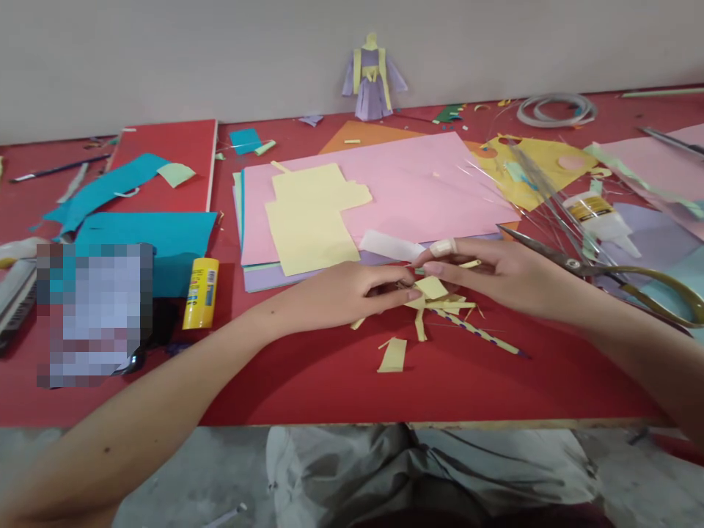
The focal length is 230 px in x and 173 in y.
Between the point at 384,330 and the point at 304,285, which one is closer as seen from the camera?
the point at 304,285

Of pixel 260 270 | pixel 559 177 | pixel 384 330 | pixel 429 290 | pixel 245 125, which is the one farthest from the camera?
pixel 245 125

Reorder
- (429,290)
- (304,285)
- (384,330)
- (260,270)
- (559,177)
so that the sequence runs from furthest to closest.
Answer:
(559,177) → (260,270) → (384,330) → (429,290) → (304,285)

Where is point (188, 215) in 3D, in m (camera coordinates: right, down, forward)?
(-0.213, -0.085, 0.297)

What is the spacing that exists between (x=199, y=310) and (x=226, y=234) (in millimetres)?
130

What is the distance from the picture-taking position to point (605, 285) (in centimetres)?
23.5

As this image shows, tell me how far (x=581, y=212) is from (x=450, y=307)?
21.0 cm

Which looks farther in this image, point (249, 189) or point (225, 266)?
point (249, 189)

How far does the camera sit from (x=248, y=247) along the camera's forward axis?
274 millimetres

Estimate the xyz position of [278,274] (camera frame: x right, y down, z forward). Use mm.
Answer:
(-82, 16, 257)

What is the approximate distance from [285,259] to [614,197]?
0.40 m

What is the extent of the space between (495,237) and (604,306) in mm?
134

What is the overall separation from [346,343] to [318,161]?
316mm

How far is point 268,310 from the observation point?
0.17m

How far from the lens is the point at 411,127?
355 mm

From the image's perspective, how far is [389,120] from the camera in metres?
0.36

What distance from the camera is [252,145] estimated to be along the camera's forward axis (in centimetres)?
35.8

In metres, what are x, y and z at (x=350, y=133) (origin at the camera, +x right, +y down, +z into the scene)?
(-0.003, -0.270, 0.354)

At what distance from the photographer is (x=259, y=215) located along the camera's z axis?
0.30m

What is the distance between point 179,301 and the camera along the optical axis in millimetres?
254

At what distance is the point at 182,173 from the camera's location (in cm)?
32.4

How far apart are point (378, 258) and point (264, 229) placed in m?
0.15

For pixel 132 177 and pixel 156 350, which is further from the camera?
pixel 132 177
